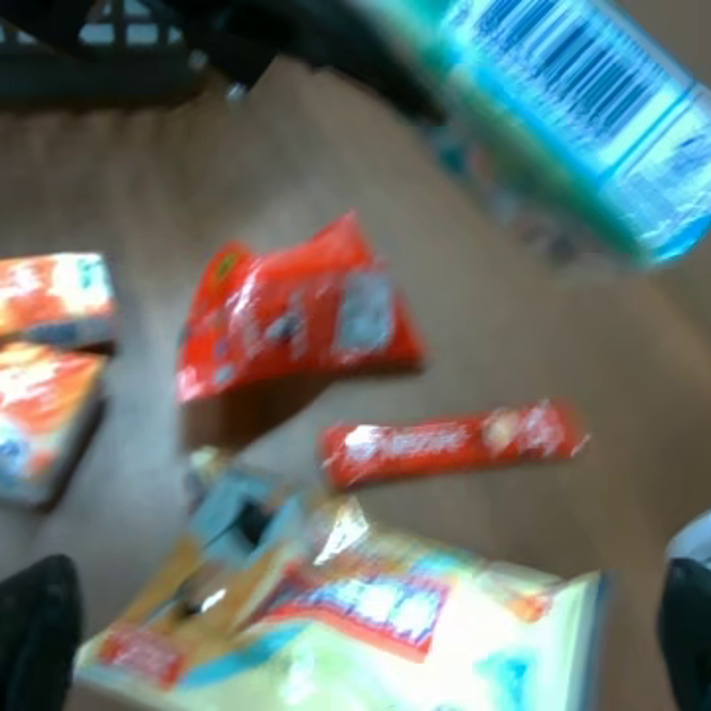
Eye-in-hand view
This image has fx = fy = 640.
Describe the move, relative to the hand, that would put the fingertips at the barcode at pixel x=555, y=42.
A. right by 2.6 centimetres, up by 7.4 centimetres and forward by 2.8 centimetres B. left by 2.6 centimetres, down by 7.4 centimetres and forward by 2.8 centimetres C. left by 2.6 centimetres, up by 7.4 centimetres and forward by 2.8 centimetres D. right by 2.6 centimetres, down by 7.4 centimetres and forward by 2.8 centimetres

A. right by 2.6 centimetres, up by 7.4 centimetres and forward by 2.8 centimetres

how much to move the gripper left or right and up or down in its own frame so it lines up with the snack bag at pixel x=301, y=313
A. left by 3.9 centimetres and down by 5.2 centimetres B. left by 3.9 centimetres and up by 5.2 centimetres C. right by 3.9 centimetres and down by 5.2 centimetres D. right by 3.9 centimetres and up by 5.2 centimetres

A. left by 3.9 centimetres and down by 5.2 centimetres

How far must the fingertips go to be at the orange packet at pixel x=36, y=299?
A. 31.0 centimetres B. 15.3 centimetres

A. 31.0 centimetres

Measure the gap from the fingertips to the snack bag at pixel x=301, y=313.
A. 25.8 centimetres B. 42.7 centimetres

A. 25.8 centimetres

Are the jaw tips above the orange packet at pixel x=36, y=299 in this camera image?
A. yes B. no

B. no

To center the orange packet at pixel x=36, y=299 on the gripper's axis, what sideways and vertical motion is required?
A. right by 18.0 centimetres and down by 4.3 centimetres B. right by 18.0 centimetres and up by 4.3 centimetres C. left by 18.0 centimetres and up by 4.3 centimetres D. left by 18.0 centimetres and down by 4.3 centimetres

D. left by 18.0 centimetres and down by 4.3 centimetres

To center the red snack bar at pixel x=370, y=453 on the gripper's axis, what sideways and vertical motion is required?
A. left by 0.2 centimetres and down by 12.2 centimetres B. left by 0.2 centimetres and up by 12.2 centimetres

A. left by 0.2 centimetres and down by 12.2 centimetres

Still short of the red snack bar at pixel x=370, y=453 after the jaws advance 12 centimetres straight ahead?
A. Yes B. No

A. Yes

